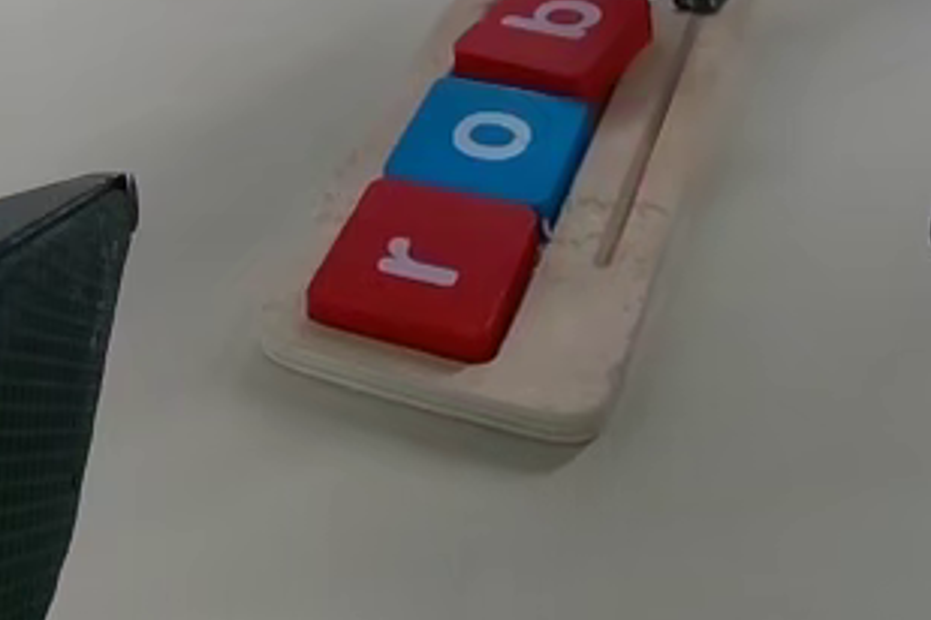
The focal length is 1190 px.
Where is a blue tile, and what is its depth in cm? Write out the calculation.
Pixel: (477, 136)
Edge pixels: (415, 119), (577, 165)
Span in pixels = sqrt((577 - 415)^2 + (165 - 119)^2) = 168 px
Real span ≈ 2.9 cm
Depth = focal length * real span / span in pixels = 1190 * 2.9 / 168 = 20.5 cm
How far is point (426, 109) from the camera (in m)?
0.206
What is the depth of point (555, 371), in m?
0.166
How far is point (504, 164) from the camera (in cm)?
19.3
